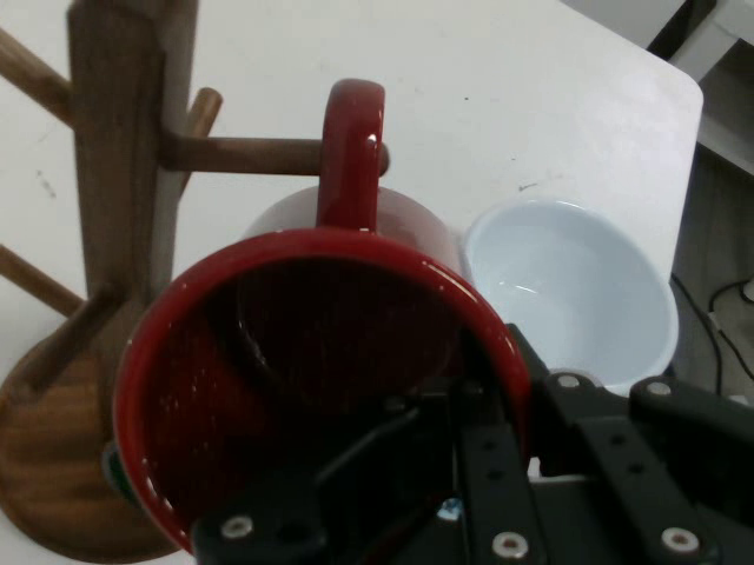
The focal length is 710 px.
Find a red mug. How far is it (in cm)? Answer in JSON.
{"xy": [295, 328], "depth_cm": 22.6}
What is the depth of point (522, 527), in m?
0.097
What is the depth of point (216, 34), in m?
0.582
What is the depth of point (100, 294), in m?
0.226
